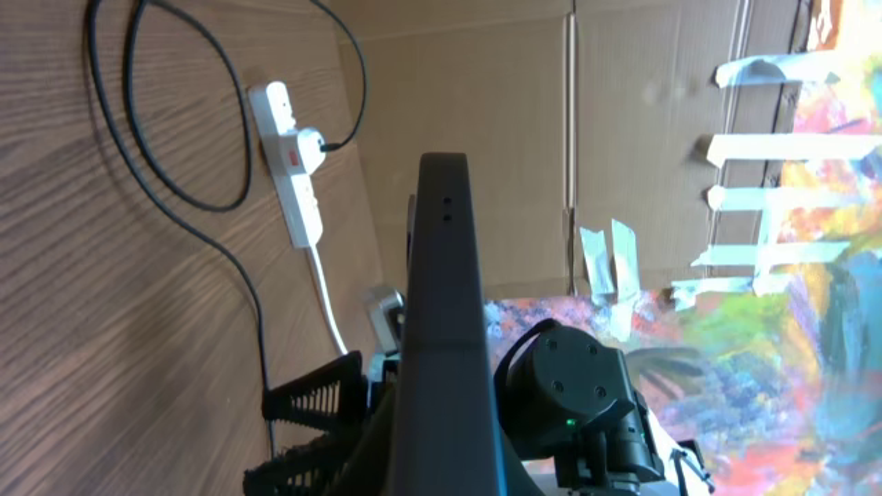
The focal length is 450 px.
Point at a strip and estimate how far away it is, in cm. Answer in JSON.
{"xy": [816, 66], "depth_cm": 81.1}
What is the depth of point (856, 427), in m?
1.173
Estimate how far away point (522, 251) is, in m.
1.011
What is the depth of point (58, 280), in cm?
26.6
